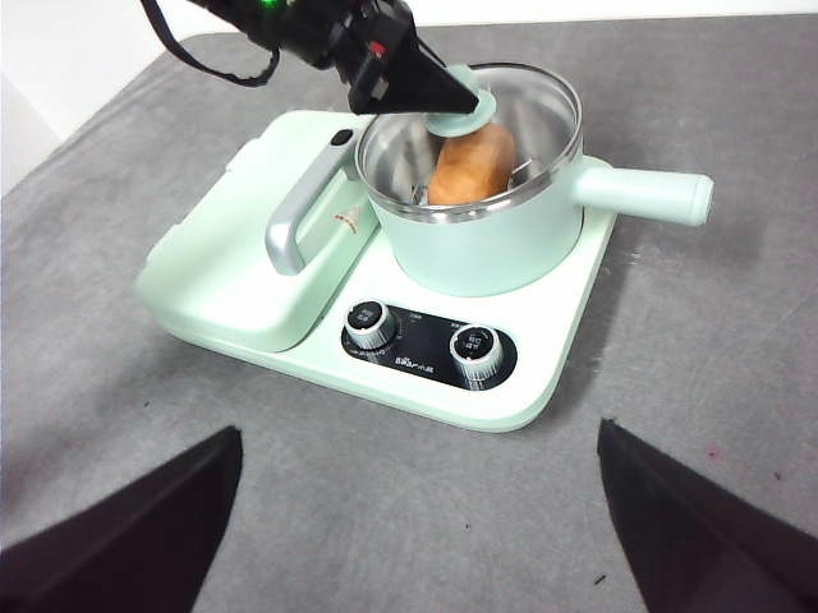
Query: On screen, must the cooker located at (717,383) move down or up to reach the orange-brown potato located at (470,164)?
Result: up
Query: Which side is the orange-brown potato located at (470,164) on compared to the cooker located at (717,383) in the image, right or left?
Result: left
